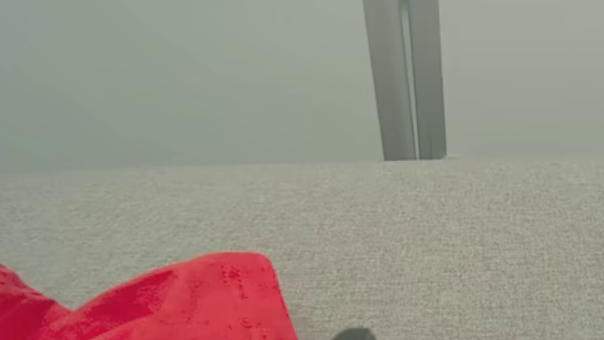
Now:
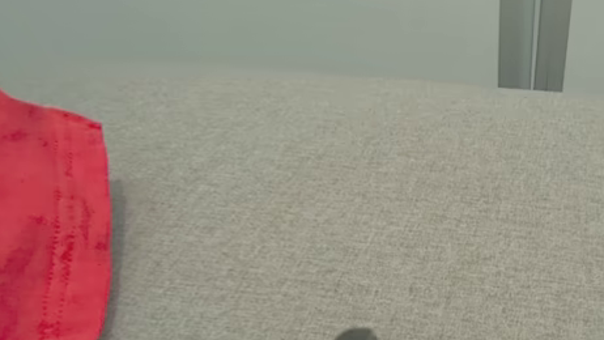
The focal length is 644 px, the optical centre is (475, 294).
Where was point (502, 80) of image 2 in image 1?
[386, 148]
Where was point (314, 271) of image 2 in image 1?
out of view
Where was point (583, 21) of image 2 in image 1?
[455, 82]
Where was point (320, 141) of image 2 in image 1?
[180, 242]
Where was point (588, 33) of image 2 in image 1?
[462, 92]
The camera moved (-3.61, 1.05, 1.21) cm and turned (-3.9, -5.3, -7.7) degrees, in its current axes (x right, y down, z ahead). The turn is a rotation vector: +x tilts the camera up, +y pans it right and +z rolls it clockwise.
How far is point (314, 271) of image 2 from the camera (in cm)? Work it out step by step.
Match in image 1: out of view, so can't triangulate
Depth by eye ~ 24.8 cm
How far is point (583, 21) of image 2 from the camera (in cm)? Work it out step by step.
Match in image 1: (455, 82)
Lens distortion: small
Without the rotation = (455, 82) rotated by (3.9, 5.3, 7.7) degrees = (547, 35)
Shift in x = 547 - 583 = -36 px
Pixels from centre = 547 - 475 = 72 px
Depth = (focal length * move right - pixels from centre * move ahead) / shift = (644 * (-3.61) - 72 * 1.21) / (-36) = (-2324.84 - 87.12) / (-36) = -2411.96 / (-36) = 67.0 cm
